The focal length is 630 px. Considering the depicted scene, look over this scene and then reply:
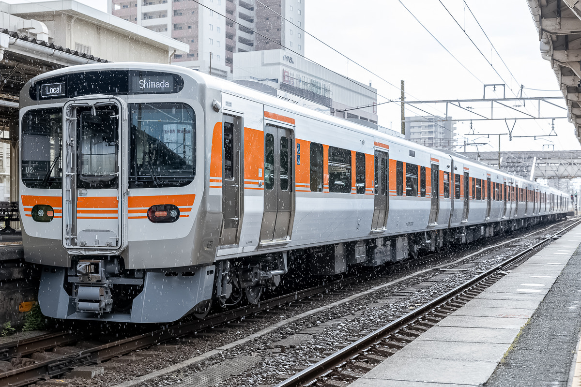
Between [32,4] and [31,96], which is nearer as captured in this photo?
[31,96]

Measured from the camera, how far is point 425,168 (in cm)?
1698

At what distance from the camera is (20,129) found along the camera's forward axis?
8.05 meters

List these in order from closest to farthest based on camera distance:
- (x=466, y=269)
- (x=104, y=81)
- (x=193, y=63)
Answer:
(x=104, y=81) < (x=466, y=269) < (x=193, y=63)

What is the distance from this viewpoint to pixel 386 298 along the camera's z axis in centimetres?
1112

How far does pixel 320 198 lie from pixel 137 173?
3900mm

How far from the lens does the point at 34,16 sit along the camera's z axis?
2528 centimetres

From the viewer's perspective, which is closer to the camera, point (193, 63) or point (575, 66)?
point (575, 66)

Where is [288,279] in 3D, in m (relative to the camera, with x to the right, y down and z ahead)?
(-0.03, 1.75, 12.81)

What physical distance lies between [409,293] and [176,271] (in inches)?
222

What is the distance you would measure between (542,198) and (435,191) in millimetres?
30929

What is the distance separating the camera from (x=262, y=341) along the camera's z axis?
7609 mm

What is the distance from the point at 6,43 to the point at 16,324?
4102 millimetres

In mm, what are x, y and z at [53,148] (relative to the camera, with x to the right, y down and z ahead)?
(-2937, -561, 7809)

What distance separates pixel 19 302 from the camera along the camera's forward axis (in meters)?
8.01

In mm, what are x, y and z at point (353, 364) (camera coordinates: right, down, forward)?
(656, 1783, 6547)

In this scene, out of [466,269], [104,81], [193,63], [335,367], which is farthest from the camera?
[193,63]

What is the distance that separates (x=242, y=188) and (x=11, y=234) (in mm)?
7671

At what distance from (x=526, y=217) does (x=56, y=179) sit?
36.7m

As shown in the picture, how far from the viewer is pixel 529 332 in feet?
25.9

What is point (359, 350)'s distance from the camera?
7062 mm

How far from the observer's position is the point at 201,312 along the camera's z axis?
8094mm

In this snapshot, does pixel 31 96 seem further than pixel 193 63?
No
